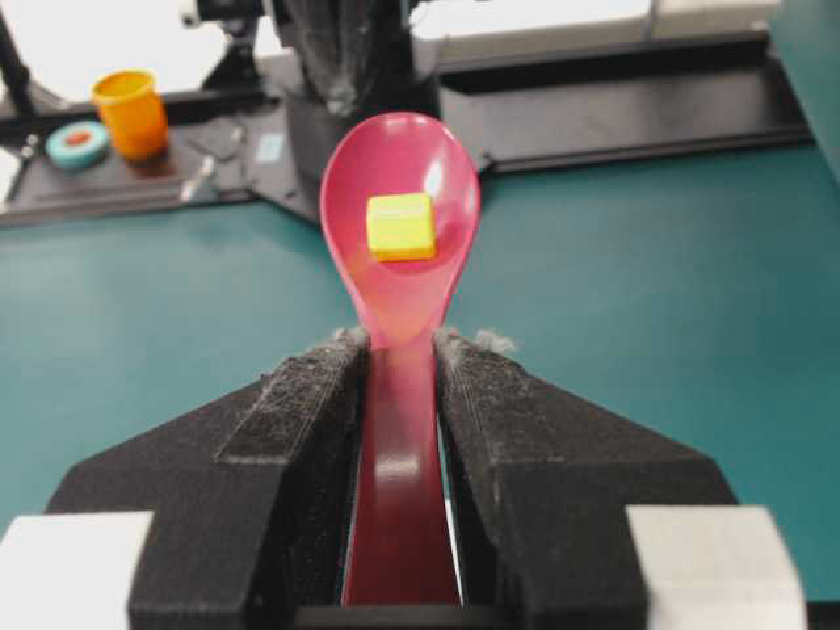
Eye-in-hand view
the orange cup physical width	53 millimetres.
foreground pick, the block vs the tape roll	The block.
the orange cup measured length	84 millimetres.
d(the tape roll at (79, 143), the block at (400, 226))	702 millimetres.
